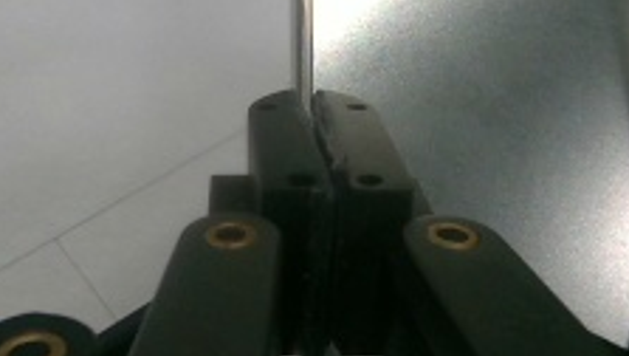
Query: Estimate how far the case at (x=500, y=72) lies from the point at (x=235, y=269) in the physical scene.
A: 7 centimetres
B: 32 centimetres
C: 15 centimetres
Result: A
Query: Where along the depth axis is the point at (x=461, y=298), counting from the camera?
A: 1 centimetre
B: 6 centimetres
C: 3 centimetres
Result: B
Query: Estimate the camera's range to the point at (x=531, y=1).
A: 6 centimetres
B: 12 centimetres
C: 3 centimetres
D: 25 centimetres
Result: B
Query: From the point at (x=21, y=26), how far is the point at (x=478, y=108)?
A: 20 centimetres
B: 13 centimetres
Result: A
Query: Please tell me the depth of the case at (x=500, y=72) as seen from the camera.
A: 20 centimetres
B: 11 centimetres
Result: B
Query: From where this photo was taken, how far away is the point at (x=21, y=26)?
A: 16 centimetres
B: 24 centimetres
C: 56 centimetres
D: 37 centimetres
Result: B
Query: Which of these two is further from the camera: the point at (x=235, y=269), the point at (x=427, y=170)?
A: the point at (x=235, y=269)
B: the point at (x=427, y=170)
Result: B
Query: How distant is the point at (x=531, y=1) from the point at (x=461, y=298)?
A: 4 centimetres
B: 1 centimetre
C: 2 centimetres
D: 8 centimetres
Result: D
